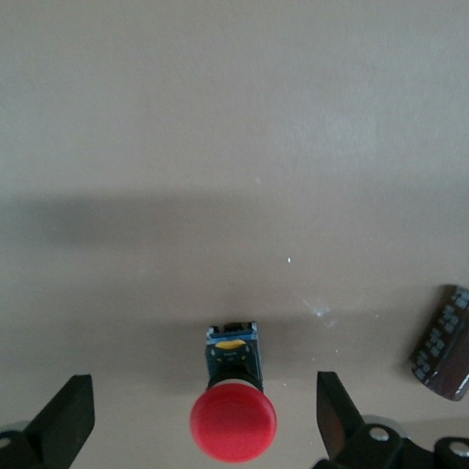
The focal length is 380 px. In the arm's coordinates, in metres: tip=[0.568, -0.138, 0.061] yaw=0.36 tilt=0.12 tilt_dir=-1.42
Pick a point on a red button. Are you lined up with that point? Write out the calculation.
Red button: at (233, 422)
Where the gripper would land: (213, 335)
Error right in the image ≈ 0.011 m
Error up in the image ≈ -0.019 m
Image right, in the arm's axes = (cos(yaw), sin(yaw)) = (cos(0.36), sin(0.36)) = (0.936, 0.352)
Image up, in the arm's axes = (-sin(yaw), cos(yaw)) = (-0.352, 0.936)
Move = error right * image right + error up * image up = 0.011 * (0.936, 0.352) + (-0.019) * (-0.352, 0.936) = (0.017, -0.014) m
Goal = tip + move = (0.568, -0.138) + (0.017, -0.014) = (0.585, -0.152) m
Length of the move = sqrt(0.017^2 + (-0.014)^2) = 0.022 m
Lined up (within 0.02 m)? 0.022 >= 0.02, so no
